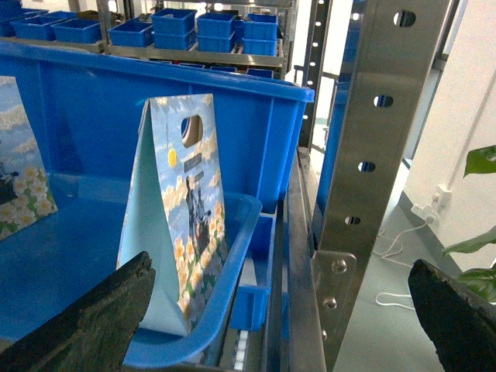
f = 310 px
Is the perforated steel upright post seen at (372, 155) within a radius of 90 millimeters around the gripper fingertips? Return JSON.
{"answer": false}
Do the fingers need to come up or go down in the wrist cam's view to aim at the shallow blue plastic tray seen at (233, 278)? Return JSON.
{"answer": "down"}
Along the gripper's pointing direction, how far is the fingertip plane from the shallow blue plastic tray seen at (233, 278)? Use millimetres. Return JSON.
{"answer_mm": 90}
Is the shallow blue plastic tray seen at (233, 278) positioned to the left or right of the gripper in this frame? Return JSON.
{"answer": "left"}
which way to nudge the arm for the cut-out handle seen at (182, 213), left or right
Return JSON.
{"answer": "left"}
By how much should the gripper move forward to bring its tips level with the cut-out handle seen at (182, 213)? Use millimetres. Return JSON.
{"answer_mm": 95}
